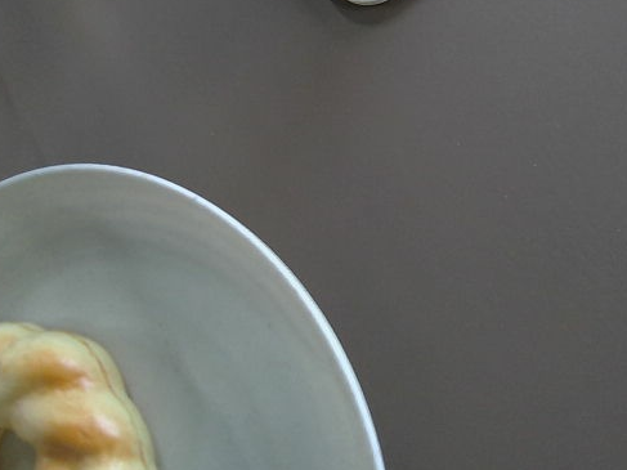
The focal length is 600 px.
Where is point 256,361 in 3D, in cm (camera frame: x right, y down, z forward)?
(-1.7, 3.7, 17.9)

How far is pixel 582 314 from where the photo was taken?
33.6 centimetres

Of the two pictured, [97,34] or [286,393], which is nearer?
[286,393]

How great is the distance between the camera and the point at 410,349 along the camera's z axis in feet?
1.227

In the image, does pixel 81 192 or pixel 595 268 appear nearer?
pixel 81 192

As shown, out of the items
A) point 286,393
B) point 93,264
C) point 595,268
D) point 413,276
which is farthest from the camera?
point 413,276

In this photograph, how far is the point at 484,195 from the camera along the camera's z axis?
365mm

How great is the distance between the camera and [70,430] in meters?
0.178

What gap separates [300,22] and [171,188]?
29.4 centimetres

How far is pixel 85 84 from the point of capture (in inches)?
19.87

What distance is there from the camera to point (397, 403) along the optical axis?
374 mm

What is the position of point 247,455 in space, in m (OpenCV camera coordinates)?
(-0.020, 0.066, 0.182)

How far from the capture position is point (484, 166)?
14.44 inches

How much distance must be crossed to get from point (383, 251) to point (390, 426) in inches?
4.28

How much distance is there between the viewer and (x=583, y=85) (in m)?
0.348

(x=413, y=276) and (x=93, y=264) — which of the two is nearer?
(x=93, y=264)

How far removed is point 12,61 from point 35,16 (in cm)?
4.6

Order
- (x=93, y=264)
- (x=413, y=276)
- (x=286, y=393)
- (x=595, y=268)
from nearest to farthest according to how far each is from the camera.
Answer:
(x=286, y=393) < (x=93, y=264) < (x=595, y=268) < (x=413, y=276)

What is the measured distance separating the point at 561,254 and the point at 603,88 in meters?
0.102

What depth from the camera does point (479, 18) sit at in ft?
1.238

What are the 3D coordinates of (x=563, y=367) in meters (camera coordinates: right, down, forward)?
(0.142, 0.075, 0.338)

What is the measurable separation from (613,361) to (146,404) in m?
0.257

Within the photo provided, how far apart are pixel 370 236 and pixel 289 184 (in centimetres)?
7.1
